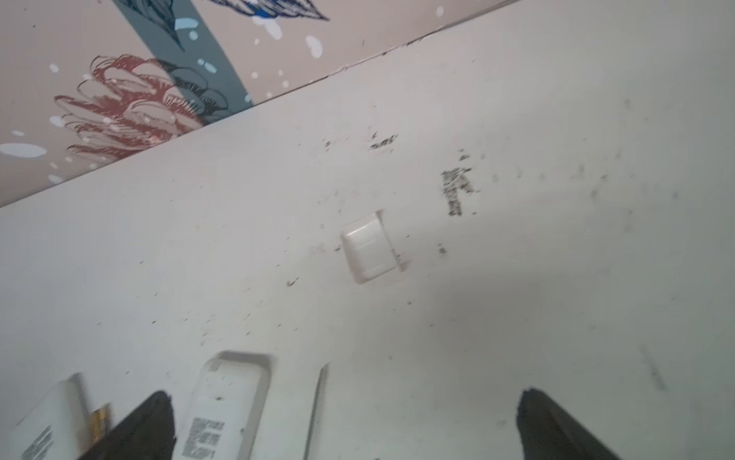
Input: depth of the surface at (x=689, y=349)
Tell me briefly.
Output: The distance from the camera to the surface at (x=689, y=349) is 20.2 centimetres.
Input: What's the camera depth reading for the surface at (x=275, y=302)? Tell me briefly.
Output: Seen from the camera, the surface at (x=275, y=302) lies at a depth of 29.1 centimetres.
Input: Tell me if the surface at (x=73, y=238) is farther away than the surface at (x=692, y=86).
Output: yes
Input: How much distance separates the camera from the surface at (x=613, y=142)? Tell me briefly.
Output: The surface at (x=613, y=142) sits 27.5 centimetres from the camera.
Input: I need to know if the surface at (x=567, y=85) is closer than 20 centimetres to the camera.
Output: no
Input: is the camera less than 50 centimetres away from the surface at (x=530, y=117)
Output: yes
